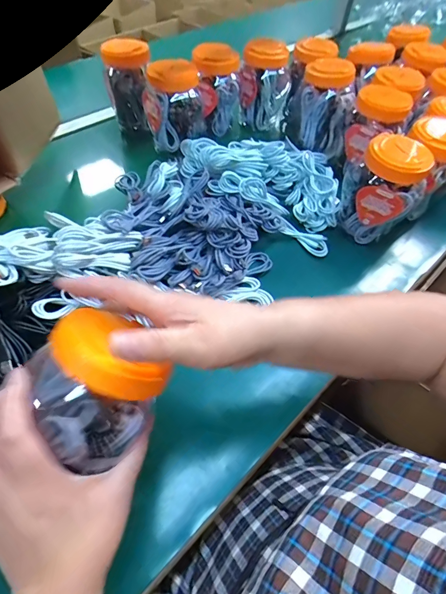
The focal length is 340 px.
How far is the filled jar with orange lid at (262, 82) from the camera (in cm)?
74.0
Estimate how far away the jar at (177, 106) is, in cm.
67.5
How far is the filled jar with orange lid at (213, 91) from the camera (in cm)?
70.4
